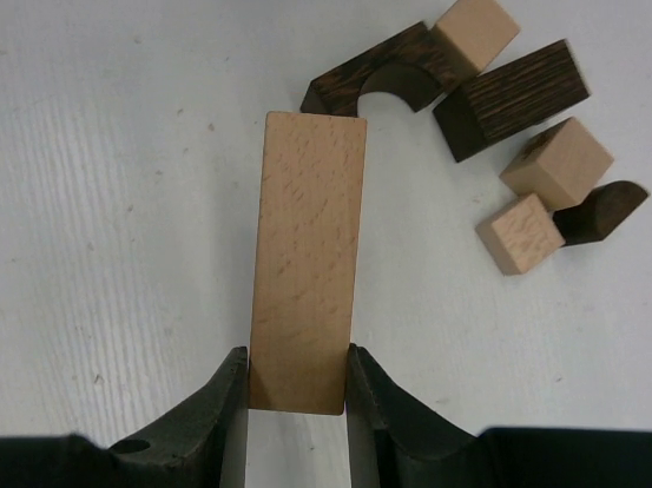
Please work out how wide the pale block near (521, 236) is.
around 1.3 inches
